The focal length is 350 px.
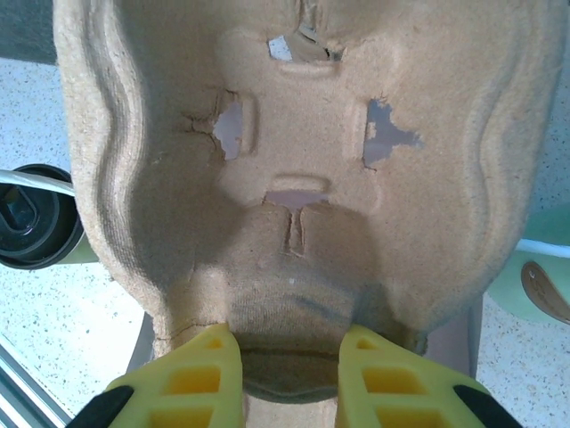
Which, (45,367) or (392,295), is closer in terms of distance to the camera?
(392,295)

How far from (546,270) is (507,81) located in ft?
0.813

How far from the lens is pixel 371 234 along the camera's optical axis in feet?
0.348

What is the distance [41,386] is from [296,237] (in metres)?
0.414

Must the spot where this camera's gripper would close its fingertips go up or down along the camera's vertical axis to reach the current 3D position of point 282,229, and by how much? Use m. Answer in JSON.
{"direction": "up", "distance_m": 0.031}

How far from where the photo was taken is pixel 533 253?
275 mm

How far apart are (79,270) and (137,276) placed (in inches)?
14.41

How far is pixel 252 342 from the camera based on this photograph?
8.5 centimetres

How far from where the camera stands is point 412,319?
89 mm

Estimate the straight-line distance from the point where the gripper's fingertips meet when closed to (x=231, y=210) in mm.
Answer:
44

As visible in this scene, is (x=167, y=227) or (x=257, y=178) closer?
(x=167, y=227)

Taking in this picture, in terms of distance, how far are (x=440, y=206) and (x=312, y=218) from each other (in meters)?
0.036

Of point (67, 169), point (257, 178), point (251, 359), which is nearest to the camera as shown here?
point (251, 359)

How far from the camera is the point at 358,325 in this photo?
8.8 cm

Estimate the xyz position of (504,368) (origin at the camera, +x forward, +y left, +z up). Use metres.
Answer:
(0.339, -0.215, -0.149)

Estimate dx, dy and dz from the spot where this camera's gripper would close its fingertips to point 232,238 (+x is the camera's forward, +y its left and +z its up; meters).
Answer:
(0.008, 0.017, 0.029)

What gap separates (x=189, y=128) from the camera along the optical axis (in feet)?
0.312

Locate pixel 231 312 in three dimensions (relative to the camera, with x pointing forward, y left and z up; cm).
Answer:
(8.6, 1.4, -2.3)

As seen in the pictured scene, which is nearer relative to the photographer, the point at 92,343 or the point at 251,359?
the point at 251,359

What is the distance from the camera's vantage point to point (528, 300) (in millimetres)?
291

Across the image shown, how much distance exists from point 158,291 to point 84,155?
1.41 inches

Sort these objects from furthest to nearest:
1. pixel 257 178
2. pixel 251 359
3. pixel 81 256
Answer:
pixel 81 256 → pixel 257 178 → pixel 251 359

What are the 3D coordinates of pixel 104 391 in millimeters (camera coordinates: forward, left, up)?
(62, 33, -31)

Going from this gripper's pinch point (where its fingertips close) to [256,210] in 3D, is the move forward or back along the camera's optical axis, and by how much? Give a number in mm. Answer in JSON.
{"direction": "forward", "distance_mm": 18}

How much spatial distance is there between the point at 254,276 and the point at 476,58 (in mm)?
71

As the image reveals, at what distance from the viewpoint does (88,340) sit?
0.374 metres

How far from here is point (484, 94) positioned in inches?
2.94
